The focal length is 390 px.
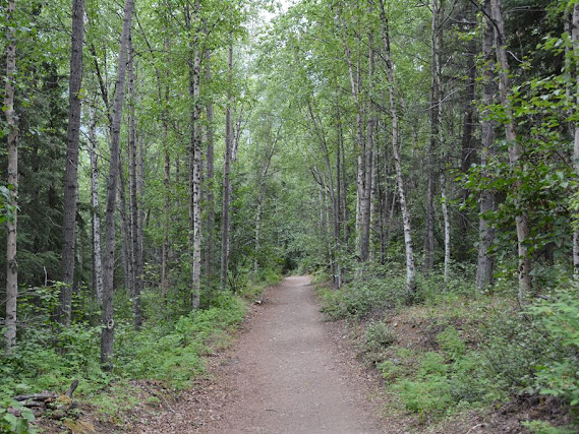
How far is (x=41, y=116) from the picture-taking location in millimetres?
10422

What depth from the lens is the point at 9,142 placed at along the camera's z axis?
698cm

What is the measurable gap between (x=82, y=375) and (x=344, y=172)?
17350 millimetres

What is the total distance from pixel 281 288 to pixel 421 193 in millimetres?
11939

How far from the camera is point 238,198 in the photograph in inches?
748

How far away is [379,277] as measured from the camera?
1442cm

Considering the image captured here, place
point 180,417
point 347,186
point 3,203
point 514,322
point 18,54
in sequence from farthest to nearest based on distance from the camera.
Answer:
point 347,186 → point 18,54 → point 180,417 → point 514,322 → point 3,203

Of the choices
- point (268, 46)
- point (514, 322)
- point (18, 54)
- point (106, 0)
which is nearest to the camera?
point (514, 322)

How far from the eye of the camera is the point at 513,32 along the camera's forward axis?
10.5m

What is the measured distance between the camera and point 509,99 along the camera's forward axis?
4997mm

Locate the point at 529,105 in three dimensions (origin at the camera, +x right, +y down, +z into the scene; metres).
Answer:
(2.97, -1.38, 4.89)

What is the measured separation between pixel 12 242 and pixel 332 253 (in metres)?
16.6

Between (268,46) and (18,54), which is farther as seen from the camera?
(268,46)

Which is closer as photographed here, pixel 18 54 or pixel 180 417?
pixel 180 417

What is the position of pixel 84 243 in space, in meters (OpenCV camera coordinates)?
(-7.42, 0.96, 13.99)

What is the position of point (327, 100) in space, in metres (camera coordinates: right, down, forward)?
(1.90, -5.93, 19.84)

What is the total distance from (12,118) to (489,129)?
32.9 feet

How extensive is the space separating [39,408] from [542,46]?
758 centimetres

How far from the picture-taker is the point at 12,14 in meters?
5.94

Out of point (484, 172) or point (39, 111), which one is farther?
point (39, 111)

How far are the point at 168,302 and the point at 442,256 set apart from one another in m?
13.3

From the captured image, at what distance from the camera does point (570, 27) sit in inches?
315

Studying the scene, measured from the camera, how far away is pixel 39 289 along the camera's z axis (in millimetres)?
5503
